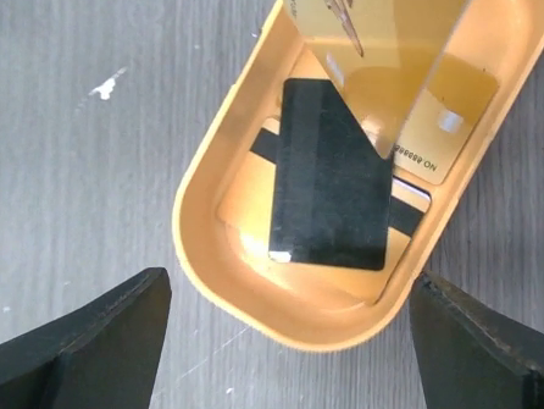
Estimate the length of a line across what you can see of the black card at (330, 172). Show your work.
True size ≈ 5.3 cm
Opposite edges: (277, 168), (392, 178)
Size in the image = √((392 - 277)² + (178 - 168)²) = 115 px
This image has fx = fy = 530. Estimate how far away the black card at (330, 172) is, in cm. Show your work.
Depth = focal length × true size / size in the image = 530 × 5.3 / 115 = 24.4 cm
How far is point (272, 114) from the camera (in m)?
0.251
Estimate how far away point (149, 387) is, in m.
0.131
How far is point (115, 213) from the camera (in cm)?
27.2
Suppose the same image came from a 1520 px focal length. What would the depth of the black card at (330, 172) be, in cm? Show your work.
Depth = focal length × true size / size in the image = 1520 × 5.3 / 115 = 70.1 cm
